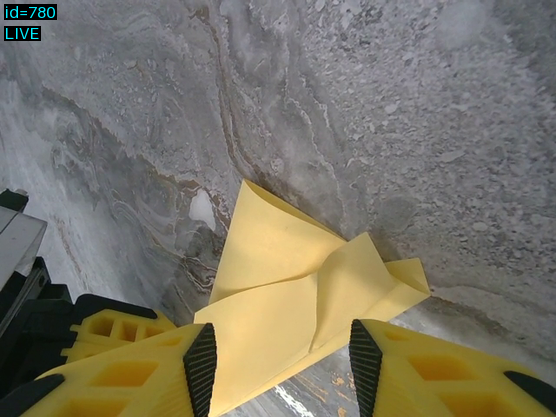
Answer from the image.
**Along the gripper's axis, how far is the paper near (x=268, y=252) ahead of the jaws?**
4.8 centimeters

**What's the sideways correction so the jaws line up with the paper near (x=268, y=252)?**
left 0.5 centimeters

